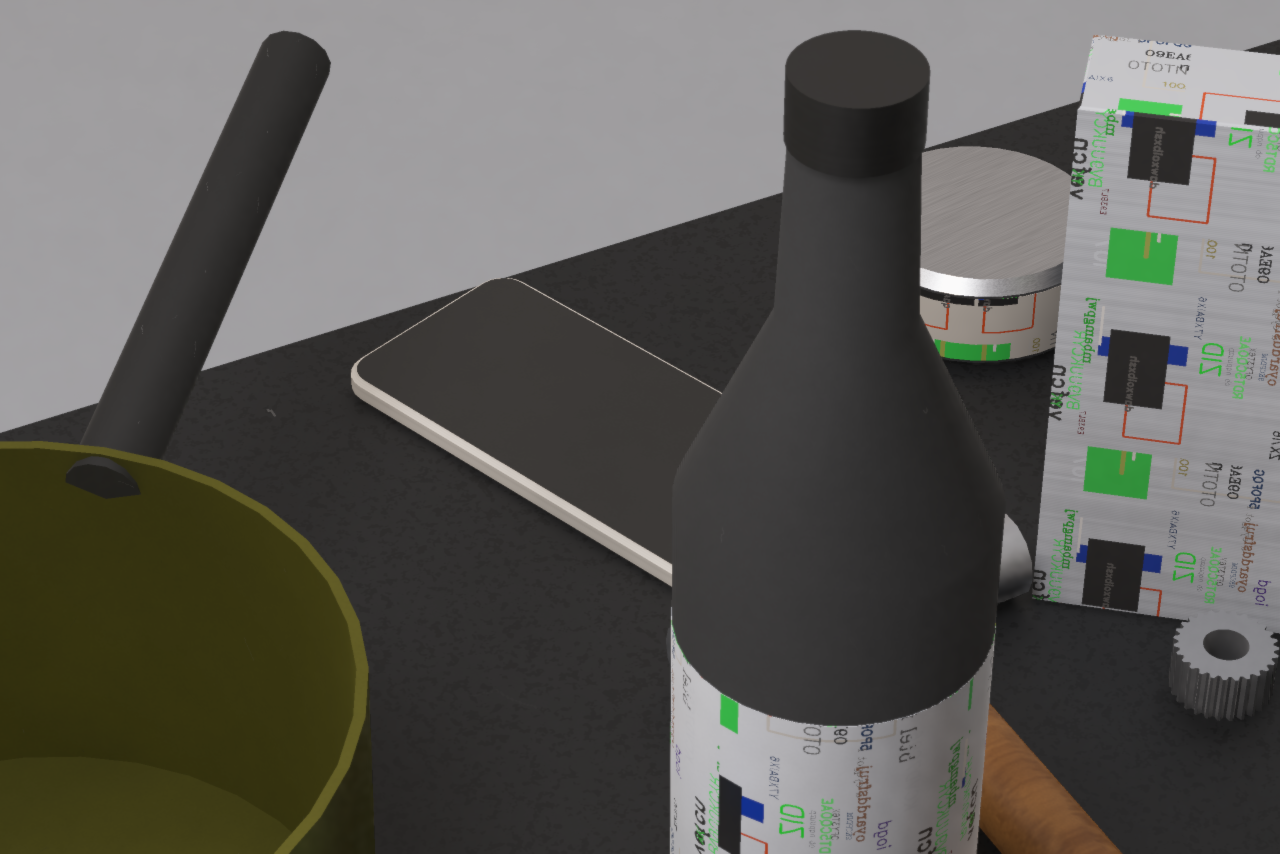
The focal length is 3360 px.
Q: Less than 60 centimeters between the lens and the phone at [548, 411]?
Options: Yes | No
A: No
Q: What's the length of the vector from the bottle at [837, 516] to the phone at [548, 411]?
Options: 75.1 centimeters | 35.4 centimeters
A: 35.4 centimeters
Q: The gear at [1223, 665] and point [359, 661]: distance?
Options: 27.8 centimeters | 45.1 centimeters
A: 27.8 centimeters
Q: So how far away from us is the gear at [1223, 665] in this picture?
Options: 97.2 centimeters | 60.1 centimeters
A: 97.2 centimeters
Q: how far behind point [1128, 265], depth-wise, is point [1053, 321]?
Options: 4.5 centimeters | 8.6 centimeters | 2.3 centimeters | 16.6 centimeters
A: 16.6 centimeters
